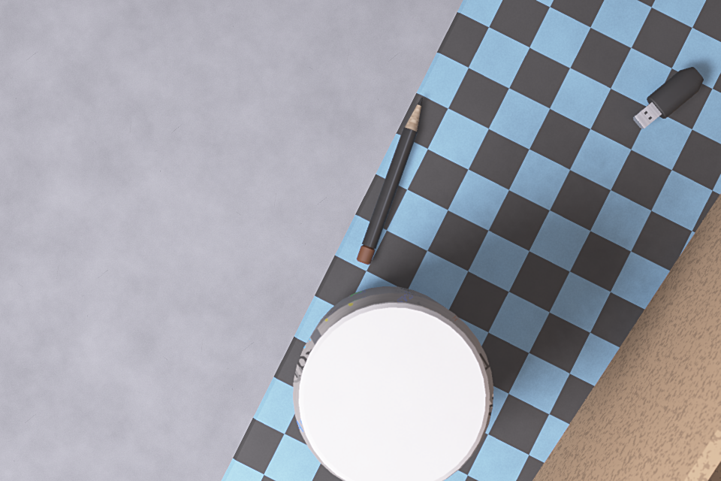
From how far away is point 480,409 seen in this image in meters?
0.556

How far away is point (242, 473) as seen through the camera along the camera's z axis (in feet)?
2.259

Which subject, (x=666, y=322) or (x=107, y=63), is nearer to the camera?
(x=666, y=322)

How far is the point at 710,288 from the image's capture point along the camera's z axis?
59.4cm

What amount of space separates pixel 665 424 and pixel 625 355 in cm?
13.6

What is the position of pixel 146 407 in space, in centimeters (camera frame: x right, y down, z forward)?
(-23.0, 18.0, 140.7)

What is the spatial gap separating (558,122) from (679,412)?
0.699ft

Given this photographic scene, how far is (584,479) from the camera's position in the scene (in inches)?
23.38

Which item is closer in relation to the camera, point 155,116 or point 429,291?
point 429,291

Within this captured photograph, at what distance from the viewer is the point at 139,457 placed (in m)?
1.407

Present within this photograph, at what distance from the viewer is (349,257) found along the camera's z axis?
689 mm

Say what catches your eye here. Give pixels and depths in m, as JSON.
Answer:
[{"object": "jar", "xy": [392, 388], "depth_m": 0.556}]

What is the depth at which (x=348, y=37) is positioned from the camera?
1.410 m

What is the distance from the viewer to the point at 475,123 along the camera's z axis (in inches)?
27.16

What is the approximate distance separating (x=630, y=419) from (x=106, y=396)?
3.010 ft

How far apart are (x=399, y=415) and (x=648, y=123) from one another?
227 millimetres

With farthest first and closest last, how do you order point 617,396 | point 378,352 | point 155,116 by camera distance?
point 155,116 > point 617,396 > point 378,352

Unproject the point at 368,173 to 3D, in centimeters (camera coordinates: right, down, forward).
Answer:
(0.9, -7.3, 140.9)
